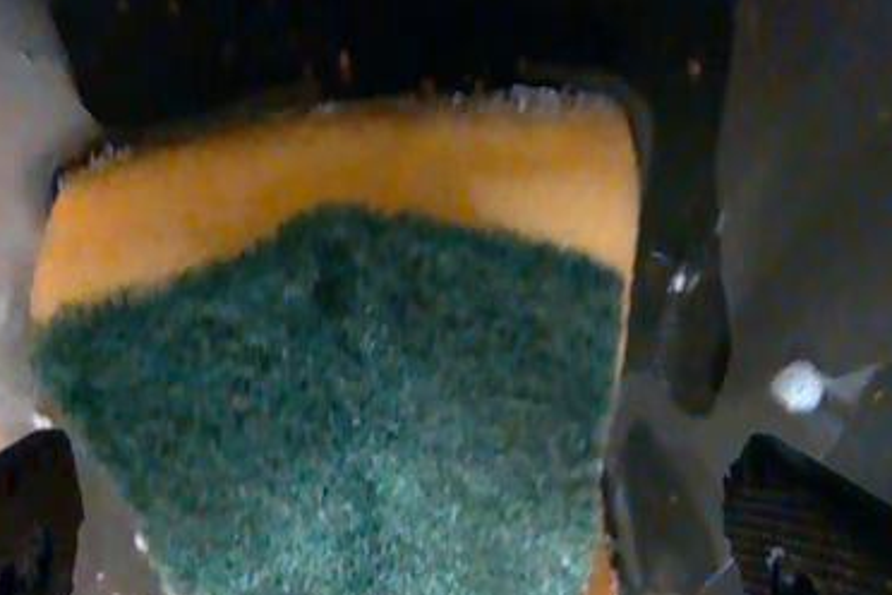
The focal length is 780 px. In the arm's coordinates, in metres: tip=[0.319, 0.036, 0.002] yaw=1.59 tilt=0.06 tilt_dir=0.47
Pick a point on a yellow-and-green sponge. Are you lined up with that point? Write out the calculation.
Yellow-and-green sponge: at (348, 365)
Going straight down, the gripper lands at: (397, 476)
Error right in the image ≈ -0.006 m
Error up in the image ≈ 0.024 m
Image right, in the arm's axes = (cos(yaw), sin(yaw)) = (cos(1.59), sin(1.59)) = (-0.019, 1.000)
Image up, in the arm's axes = (-sin(yaw), cos(yaw)) = (-1.000, -0.019)
Move = error right · image right + error up · image up = -0.006 · (-0.019, 1.000) + 0.024 · (-1.000, -0.019) = (-0.024, -0.006) m
Target = tip + move = (0.319, 0.036) + (-0.024, -0.006) = (0.295, 0.030) m
Length of the move = √((-0.024)² + (-0.006)²) = 0.025 m
Lined up (within 0.02 m)? 0.025 ≥ 0.02, so no
